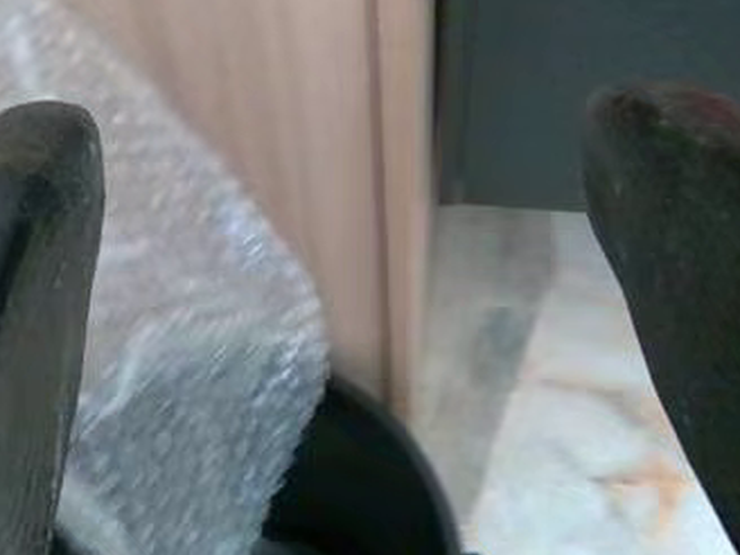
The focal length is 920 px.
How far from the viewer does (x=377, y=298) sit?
1.940 feet

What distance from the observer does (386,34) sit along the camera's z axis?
406 millimetres

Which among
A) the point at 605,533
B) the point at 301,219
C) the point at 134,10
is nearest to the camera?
the point at 134,10

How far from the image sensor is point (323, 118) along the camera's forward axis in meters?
0.453

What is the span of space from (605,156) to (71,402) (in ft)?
0.193

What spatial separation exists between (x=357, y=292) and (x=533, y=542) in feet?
1.301

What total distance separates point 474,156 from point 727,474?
62.6cm

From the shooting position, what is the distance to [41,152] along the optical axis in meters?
0.076

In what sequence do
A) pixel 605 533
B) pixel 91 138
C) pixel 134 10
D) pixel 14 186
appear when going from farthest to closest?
pixel 605 533 → pixel 134 10 → pixel 91 138 → pixel 14 186

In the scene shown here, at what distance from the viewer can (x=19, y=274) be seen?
0.212 ft

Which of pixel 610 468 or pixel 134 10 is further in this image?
pixel 610 468

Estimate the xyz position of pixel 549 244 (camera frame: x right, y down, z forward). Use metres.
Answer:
(0.198, -0.039, 1.057)

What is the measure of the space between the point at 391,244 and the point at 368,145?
90 millimetres

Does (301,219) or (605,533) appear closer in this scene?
(301,219)

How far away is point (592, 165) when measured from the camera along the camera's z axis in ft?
0.335

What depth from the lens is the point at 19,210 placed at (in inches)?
2.67

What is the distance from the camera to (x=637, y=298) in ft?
0.306

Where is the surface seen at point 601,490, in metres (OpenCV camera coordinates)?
(0.212, 0.196, 0.906)

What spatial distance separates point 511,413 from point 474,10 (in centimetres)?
47.8

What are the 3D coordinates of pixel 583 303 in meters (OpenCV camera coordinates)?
(0.225, 0.026, 1.019)

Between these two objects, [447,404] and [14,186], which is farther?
[447,404]

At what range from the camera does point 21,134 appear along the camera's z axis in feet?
0.260

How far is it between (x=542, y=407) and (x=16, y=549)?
905 millimetres
